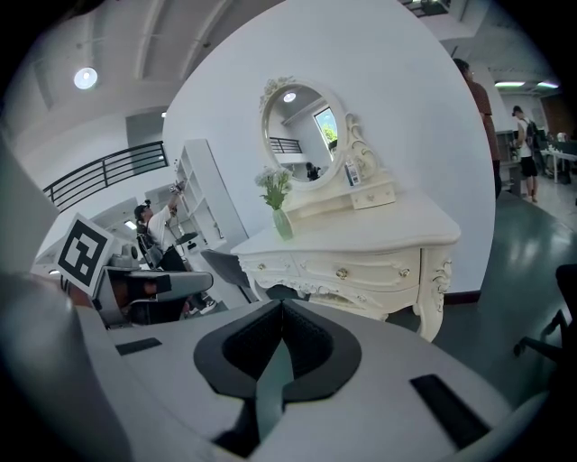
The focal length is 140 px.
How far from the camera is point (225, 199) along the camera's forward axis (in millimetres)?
1342

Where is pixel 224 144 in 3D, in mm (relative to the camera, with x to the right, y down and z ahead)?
(-564, -808, 1059)

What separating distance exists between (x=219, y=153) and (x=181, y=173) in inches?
28.78

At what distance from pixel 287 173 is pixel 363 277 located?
1.418ft

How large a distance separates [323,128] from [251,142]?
0.549 m

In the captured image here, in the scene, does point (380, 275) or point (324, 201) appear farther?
point (324, 201)

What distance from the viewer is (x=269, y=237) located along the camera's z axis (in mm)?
735

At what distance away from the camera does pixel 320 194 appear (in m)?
0.721

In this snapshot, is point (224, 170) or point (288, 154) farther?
point (224, 170)

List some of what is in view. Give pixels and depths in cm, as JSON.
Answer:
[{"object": "table", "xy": [361, 244], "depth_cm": 30.8}]

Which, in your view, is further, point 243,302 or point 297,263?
point 243,302

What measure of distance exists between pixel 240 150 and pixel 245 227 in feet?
2.540

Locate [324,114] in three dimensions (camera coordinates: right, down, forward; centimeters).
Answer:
(19.1, -60.3, 54.9)

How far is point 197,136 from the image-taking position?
127.0cm

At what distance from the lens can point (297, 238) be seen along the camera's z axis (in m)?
0.528

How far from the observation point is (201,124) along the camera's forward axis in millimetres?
1130

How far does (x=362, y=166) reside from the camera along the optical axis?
535 mm

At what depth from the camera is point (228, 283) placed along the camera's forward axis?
126.3cm
